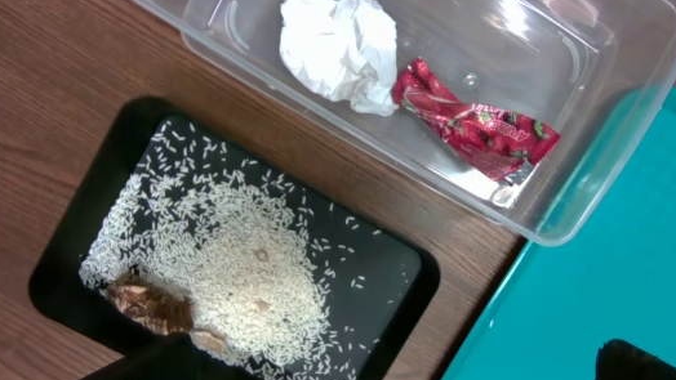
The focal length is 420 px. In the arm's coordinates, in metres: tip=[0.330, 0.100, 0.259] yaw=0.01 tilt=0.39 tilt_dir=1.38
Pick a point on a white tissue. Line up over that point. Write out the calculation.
White tissue: pixel (338, 39)
Going straight down, the gripper lands at: (372, 224)
Gap right in the picture ≈ -0.027 m
Gap up in the picture ≈ 0.140 m
Picture right, in the arm's axes = (cos(yaw), sin(yaw)) = (cos(0.01), sin(0.01)) = (1.000, 0.010)
Picture up, in the arm's axes = (-sin(yaw), cos(yaw)) = (-0.010, 1.000)
Move = gap right · picture right + gap up · picture up = -0.027 · (1.000, 0.010) + 0.140 · (-0.010, 1.000) = (-0.028, 0.140) m
Target = tip + move = (0.330, 0.100) + (-0.028, 0.140) = (0.302, 0.240) m
Length of the move = √((-0.028)² + 0.140²) = 0.143 m
Lined up before moving (within 0.02 m)? 0.143 ≥ 0.02, so no
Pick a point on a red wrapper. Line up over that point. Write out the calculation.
Red wrapper: pixel (498, 138)
Going straight down, the gripper lands at: (372, 224)
Gap right in the picture ≈ 0.093 m
Gap up in the picture ≈ 0.071 m
Picture right, in the arm's axes = (cos(yaw), sin(yaw)) = (cos(0.01), sin(0.01)) = (1.000, 0.010)
Picture up, in the arm's axes = (-sin(yaw), cos(yaw)) = (-0.010, 1.000)
Move = gap right · picture right + gap up · picture up = 0.093 · (1.000, 0.010) + 0.071 · (-0.010, 1.000) = (0.092, 0.072) m
Target = tip + move = (0.330, 0.100) + (0.092, 0.072) = (0.422, 0.172) m
Length of the move = √(0.092² + 0.072²) = 0.117 m
Lined up before moving (within 0.02 m)? 0.117 ≥ 0.02, so no
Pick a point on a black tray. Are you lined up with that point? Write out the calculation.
Black tray: pixel (381, 309)
Going straight down, the gripper lands at: (372, 224)
Gap right in the picture ≈ 0.007 m
Gap up in the picture ≈ -0.074 m
Picture right, in the arm's axes = (cos(yaw), sin(yaw)) = (cos(0.01), sin(0.01)) = (1.000, 0.010)
Picture up, in the arm's axes = (-sin(yaw), cos(yaw)) = (-0.010, 1.000)
Move = gap right · picture right + gap up · picture up = 0.007 · (1.000, 0.010) + (-0.074) · (-0.010, 1.000) = (0.008, -0.074) m
Target = tip + move = (0.330, 0.100) + (0.008, -0.074) = (0.338, 0.026) m
Length of the move = √(0.008² + (-0.074)²) = 0.074 m
Lined up (within 0.02 m)? 0.074 ≥ 0.02, so no
